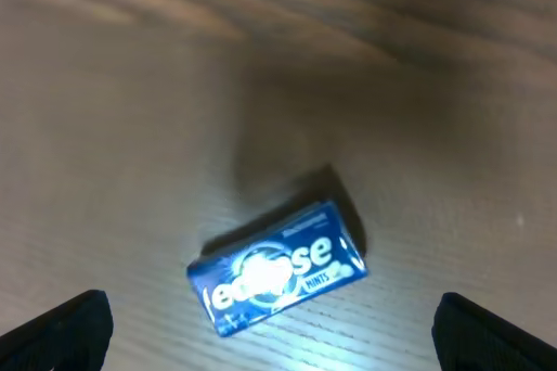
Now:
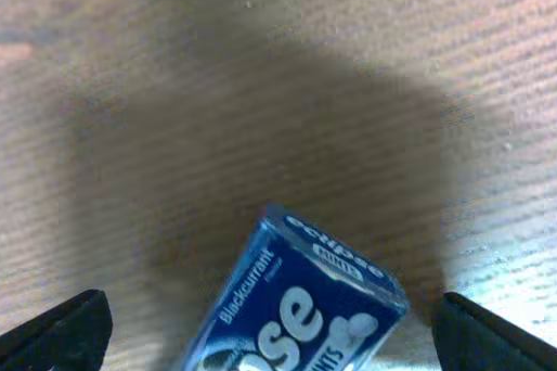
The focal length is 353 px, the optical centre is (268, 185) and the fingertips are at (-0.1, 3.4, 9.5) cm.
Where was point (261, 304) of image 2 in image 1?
[305, 236]
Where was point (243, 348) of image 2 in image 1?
[284, 252]
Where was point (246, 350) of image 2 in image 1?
[285, 254]
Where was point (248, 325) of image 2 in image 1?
[293, 243]
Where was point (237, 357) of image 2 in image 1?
[279, 254]
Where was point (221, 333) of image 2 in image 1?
[278, 239]
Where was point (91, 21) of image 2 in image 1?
[288, 44]
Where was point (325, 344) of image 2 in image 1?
[324, 270]
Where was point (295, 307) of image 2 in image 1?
[320, 246]
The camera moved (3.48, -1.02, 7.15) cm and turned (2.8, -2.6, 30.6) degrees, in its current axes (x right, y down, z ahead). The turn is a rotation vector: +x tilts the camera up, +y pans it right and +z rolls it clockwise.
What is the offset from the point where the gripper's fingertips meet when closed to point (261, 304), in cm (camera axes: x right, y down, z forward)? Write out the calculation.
In image 1: (305, 236)
Lens distortion: small
Without the rotation = (305, 236) rotated by (-2.8, 2.6, -30.6) degrees = (347, 223)
Disparity in x = 347 - 261 = 86 px
Pixels from centre = 347 - 268 = 79 px
Depth = (focal length · move right - pixels from centre · move ahead) / disparity = (353 · 3.48 - 79 · 7.15) / 86 = (1228.44 - 564.85) / 86 = 663.59 / 86 = 7.7 cm
Right of the camera = (x - centre x) · depth / focal length = (261 - 268) · 7.7 / 353 = -0.2 cm
Down from the camera = (y - centre y) · depth / focal length = (304 - 185) · 7.7 / 353 = 2.6 cm
Offset = (right, down, depth) - fingertips = (-0.2, 2.6, 7.7) - (-0.1, 3.4, 9.5) = (-0.1, -0.8, -1.8) cm
Is that point where the fingertips would close? maybe
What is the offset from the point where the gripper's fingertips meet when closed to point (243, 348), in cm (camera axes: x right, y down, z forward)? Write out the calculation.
In image 1: (284, 252)
Lens distortion: small
Without the rotation = (284, 252) rotated by (-2.8, 2.6, -30.6) degrees = (337, 248)
Disparity in y = 248 - 348 = -100 px
Pixels from centre = 248 - 185 = 63 px
Depth = (focal length · move down - pixels from centre · move ahead) / disparity = (353 · (-1.02) - 63 · 7.15) / (-100) = (-360.06 - 450.45) / (-100) = -810.51 / (-100) = 8.1 cm
Right of the camera = (x - centre x) · depth / focal length = (243 - 268) · 8.1 / 353 = -0.6 cm
Down from the camera = (y - centre y) · depth / focal length = (348 - 185) · 8.1 / 353 = 3.7 cm
Offset = (right, down, depth) - fingertips = (-0.6, 3.7, 8.1) - (-0.1, 3.4, 9.5) = (-0.5, 0.3, -1.4) cm
Is that point where the fingertips would close? yes
